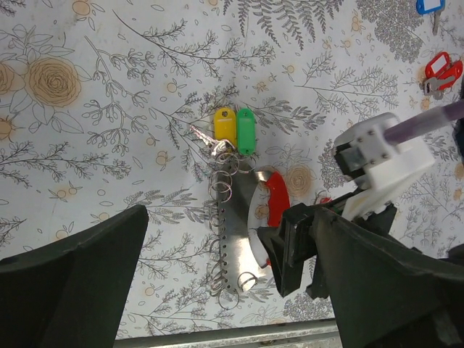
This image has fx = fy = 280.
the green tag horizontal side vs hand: right
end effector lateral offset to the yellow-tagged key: left: 0.4 cm
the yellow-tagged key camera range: 28.2 cm
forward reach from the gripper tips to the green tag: 15.1 cm
